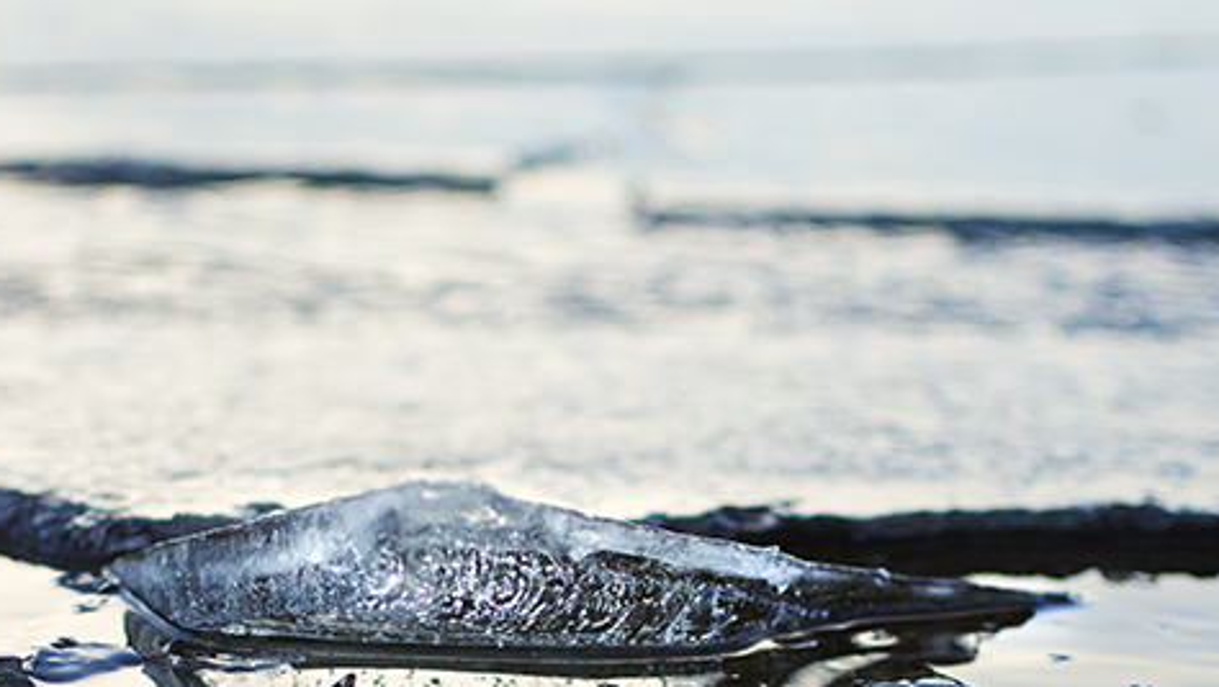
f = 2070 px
### Could you check if the ice shard @ (505, 585) is closer to the camera than 20 centimeters?
Nope.

### Checking: how far is the spot at (757, 639) from my camera right now?
43.3 centimeters.

### How far do you reckon the spot at (371, 531) is from the ice shard @ (505, 585)?
3.0 centimeters.

### What is the true 3D distance from the spot at (757, 639) to the spot at (831, 626)?
1.9 centimeters.

### What's the depth to the spot at (718, 613)?
43.0 centimeters.

